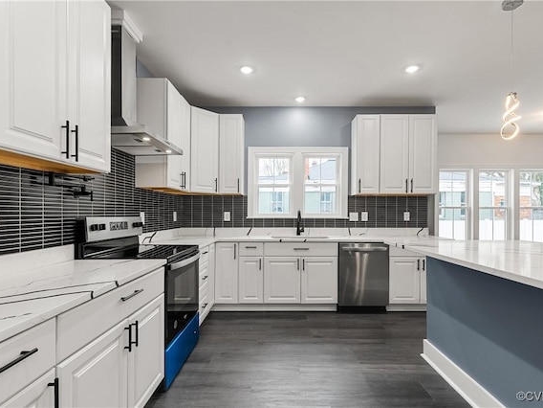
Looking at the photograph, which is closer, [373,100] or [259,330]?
[259,330]

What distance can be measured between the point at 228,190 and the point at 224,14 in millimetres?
2119

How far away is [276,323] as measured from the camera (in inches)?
131

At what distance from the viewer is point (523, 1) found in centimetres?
208

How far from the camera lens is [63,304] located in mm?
1052

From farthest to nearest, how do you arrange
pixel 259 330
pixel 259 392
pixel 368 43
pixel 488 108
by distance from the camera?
1. pixel 488 108
2. pixel 259 330
3. pixel 368 43
4. pixel 259 392

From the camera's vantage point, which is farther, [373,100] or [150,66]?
[373,100]

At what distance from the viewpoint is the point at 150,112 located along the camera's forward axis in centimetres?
281

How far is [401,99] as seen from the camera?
12.9 feet

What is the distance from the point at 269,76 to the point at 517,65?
241 cm

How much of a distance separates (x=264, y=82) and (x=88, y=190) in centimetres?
212

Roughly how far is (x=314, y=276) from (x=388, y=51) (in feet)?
7.98

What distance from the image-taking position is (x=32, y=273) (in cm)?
155

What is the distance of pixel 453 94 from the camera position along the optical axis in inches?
150

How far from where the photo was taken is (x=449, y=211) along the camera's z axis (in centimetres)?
585

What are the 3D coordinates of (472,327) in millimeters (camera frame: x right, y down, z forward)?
(1262, 771, 1970)

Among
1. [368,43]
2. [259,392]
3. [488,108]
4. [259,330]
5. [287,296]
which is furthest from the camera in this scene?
[488,108]

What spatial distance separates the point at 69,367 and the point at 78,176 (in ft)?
4.46

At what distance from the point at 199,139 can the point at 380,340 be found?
9.30 feet

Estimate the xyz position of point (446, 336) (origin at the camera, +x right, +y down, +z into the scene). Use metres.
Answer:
(1.26, 0.95, 2.25)

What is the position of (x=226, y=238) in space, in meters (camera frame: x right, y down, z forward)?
(-0.55, 0.41, 3.79)

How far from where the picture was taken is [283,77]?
129 inches
